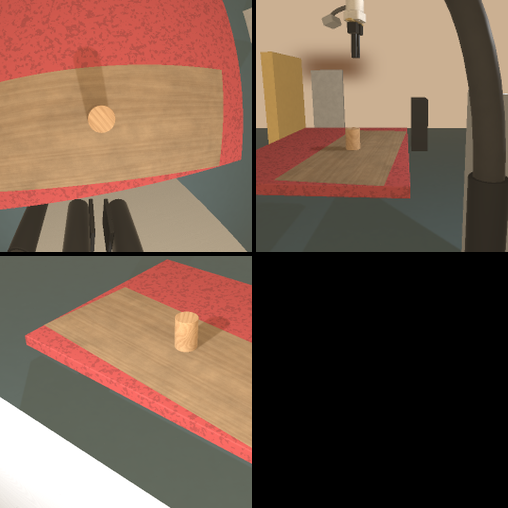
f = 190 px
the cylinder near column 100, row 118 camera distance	35 centimetres
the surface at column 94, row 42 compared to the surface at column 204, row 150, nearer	the surface at column 94, row 42
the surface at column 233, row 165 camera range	148 centimetres
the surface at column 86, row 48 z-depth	39 centimetres
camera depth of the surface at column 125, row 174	46 centimetres
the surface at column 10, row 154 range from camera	38 centimetres
